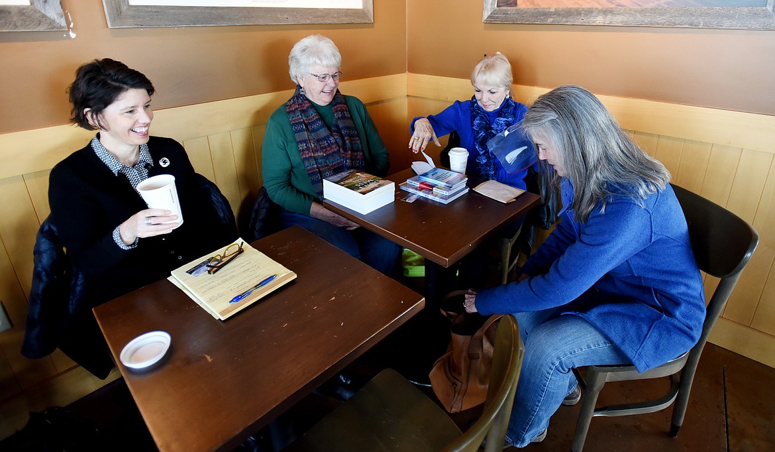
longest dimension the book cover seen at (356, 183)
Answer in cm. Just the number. 20.9
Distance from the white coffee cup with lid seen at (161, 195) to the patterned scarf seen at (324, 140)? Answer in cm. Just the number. 80.9
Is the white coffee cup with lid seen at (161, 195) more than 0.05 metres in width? Yes.
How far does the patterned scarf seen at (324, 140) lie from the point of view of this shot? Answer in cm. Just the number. 184.6
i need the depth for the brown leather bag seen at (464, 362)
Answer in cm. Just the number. 142.9
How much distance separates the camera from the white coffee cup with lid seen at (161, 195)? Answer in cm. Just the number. 111.2
